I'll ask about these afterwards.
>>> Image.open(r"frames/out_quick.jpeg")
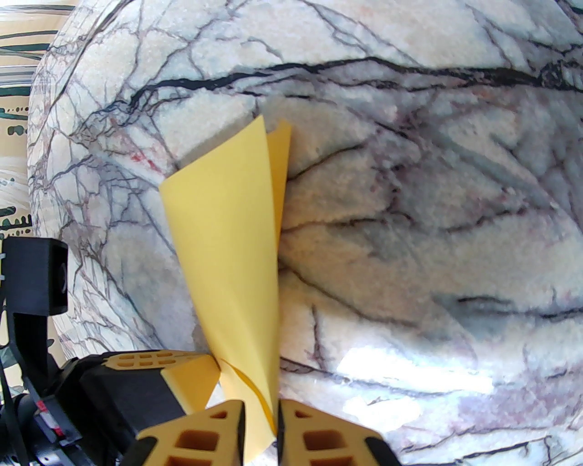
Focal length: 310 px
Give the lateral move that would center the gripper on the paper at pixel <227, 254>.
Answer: 1.8 cm left, roughly.
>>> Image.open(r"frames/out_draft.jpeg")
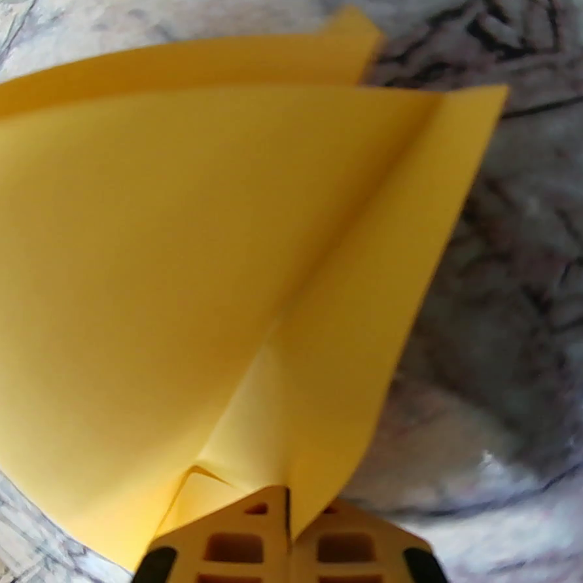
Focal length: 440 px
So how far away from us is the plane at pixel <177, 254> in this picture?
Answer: About 7.5 cm from the camera.
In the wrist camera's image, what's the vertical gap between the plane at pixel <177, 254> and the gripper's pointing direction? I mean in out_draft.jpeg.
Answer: It's 5.0 cm up.
